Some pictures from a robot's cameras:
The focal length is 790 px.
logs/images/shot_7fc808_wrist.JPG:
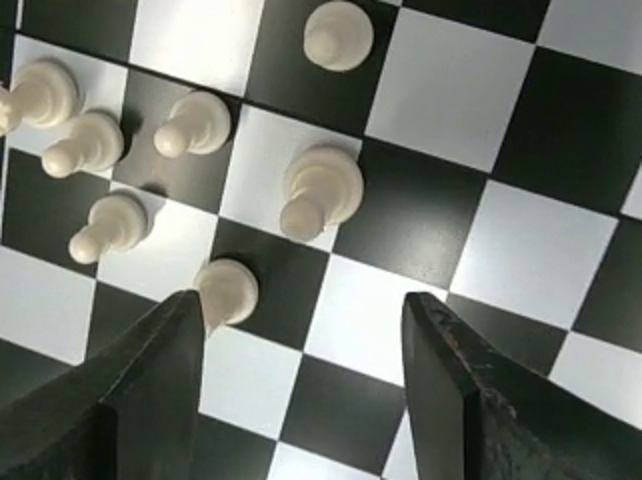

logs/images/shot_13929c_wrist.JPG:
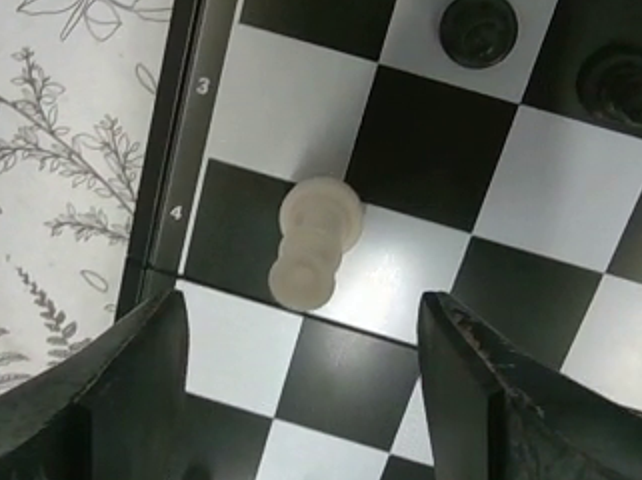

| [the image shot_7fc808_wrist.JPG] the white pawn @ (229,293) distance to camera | 20.4cm |
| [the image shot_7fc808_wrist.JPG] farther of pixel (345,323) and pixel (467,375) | pixel (345,323) |
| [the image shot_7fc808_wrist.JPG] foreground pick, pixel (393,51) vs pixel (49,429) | pixel (49,429) |
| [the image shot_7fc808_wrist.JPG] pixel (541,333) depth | 20.0cm |
